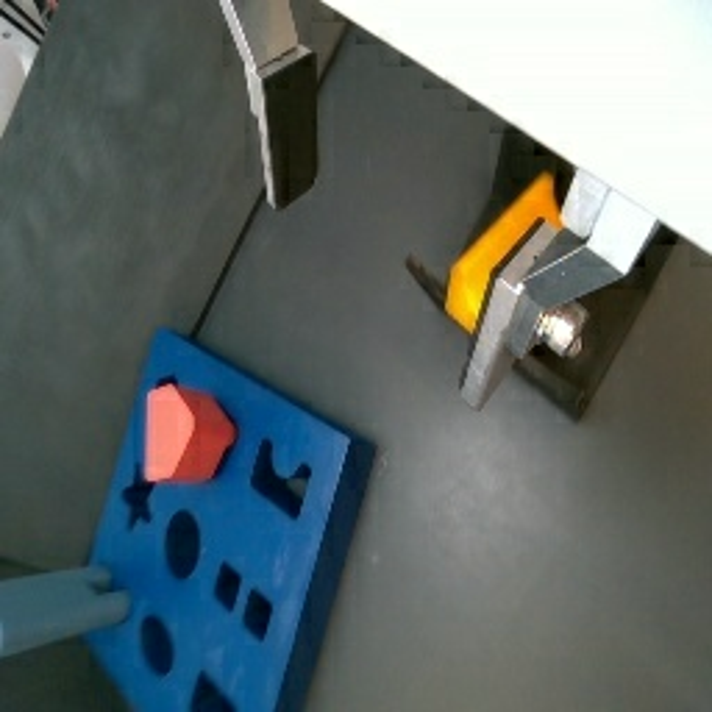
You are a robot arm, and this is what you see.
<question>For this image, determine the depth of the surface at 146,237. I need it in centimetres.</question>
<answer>The depth is 42.9 centimetres.</answer>
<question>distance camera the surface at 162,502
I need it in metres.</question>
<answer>0.384 metres.</answer>
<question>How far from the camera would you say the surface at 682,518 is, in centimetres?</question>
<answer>About 25.7 centimetres from the camera.</answer>
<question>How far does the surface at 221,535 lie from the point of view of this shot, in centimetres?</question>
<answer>It's 34.9 centimetres away.</answer>
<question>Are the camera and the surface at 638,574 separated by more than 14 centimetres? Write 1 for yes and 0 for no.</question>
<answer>1</answer>
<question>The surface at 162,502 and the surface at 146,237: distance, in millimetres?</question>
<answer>About 194 millimetres apart.</answer>
